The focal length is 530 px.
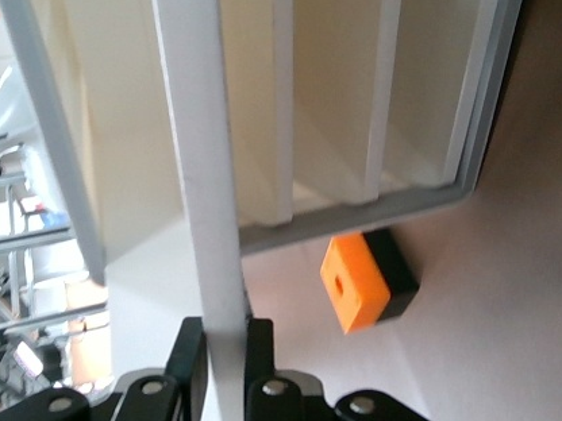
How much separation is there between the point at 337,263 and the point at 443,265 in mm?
114

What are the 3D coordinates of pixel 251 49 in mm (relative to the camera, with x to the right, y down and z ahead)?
(-17, -94, 297)

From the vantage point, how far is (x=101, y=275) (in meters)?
0.384

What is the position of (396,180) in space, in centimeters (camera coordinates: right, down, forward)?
(9.0, -2.4, 41.3)

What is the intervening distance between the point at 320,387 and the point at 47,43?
21.3 centimetres

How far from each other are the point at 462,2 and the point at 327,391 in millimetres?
715

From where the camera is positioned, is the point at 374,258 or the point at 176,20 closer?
the point at 176,20

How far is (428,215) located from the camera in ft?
1.577

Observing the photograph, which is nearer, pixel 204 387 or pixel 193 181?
pixel 193 181

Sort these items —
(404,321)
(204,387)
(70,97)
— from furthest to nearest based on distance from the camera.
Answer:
(404,321) > (70,97) > (204,387)

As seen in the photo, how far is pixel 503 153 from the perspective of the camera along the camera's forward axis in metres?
0.370

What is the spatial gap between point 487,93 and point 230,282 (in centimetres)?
27.6

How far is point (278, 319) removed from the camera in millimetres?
1128

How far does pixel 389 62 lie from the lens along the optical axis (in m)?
0.317

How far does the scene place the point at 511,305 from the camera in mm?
399

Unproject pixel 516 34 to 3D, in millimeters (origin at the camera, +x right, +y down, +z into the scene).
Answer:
(151, -113, 331)

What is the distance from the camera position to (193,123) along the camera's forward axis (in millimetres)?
115

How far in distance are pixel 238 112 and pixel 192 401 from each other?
8.75 inches

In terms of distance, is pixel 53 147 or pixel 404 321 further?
pixel 404 321

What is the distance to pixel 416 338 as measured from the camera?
1.811ft

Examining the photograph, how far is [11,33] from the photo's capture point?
229mm

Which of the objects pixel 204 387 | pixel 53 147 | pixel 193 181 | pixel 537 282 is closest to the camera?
pixel 193 181

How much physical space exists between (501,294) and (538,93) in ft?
0.518
